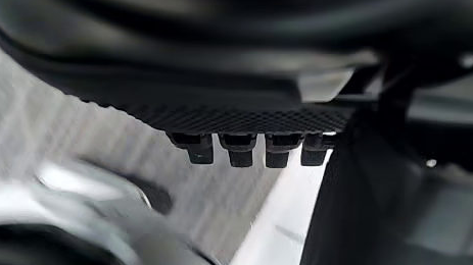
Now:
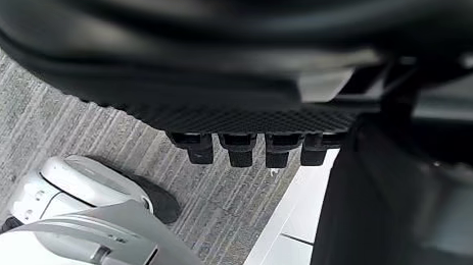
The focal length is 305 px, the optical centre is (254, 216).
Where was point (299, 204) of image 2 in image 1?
[289, 196]
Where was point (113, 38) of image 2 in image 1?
on the gripper
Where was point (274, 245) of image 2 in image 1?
[264, 237]
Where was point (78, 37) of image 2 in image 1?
on the gripper
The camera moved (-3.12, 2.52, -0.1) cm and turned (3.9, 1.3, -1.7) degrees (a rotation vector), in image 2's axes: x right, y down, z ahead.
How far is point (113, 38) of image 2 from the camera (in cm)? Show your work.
Same point in image 1: it moves with the camera, so can't triangulate
Depth: about 4.9 cm
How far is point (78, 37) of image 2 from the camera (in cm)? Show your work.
Same point in image 1: it moves with the camera, so can't triangulate
Depth: about 4.9 cm
